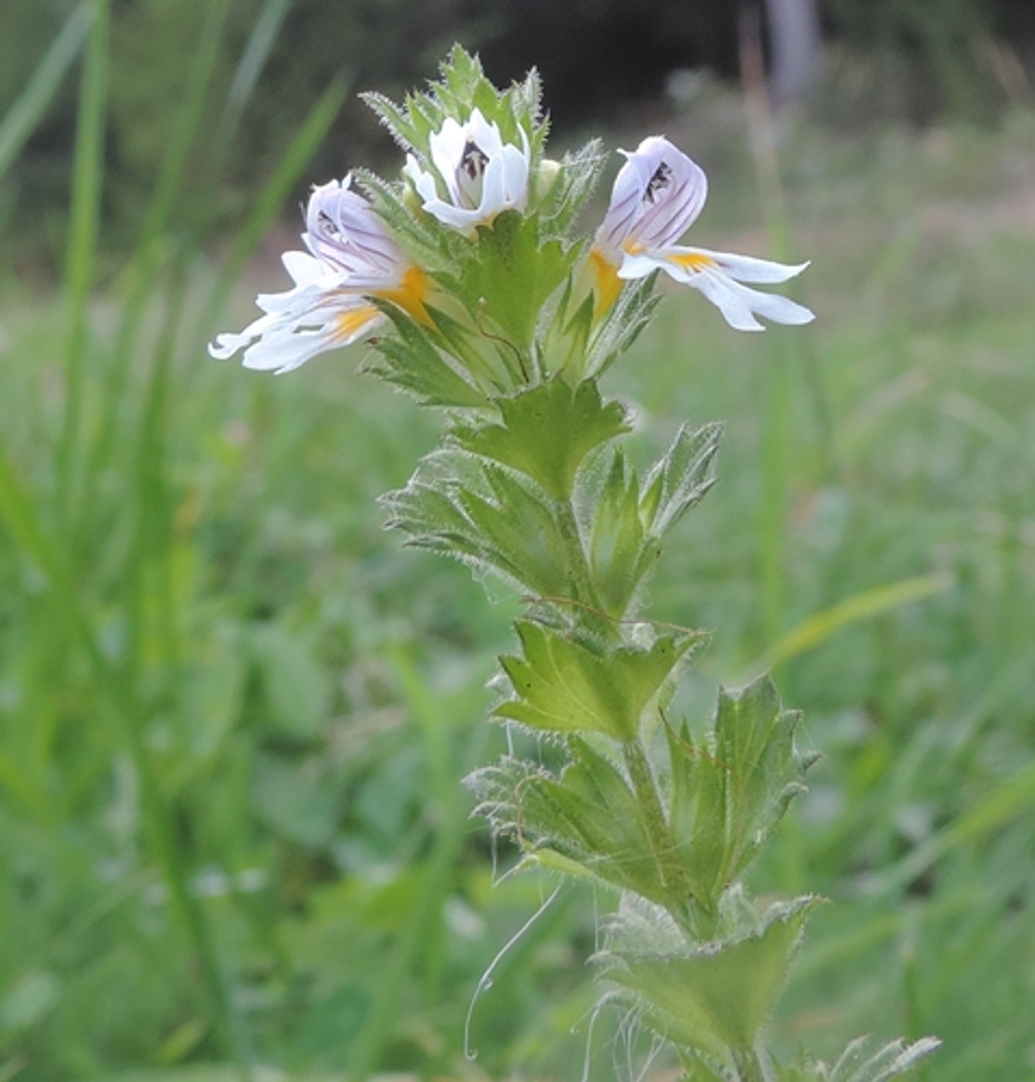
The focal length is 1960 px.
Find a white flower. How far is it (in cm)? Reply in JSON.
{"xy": [657, 232], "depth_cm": 8.7}
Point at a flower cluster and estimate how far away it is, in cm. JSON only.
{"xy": [470, 208], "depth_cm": 8.3}
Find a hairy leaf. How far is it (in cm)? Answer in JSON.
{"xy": [585, 682], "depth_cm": 8.0}
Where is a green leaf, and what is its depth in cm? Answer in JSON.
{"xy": [735, 786], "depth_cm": 8.2}
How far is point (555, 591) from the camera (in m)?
0.081
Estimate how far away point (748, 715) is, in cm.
8.4
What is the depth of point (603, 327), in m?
0.086
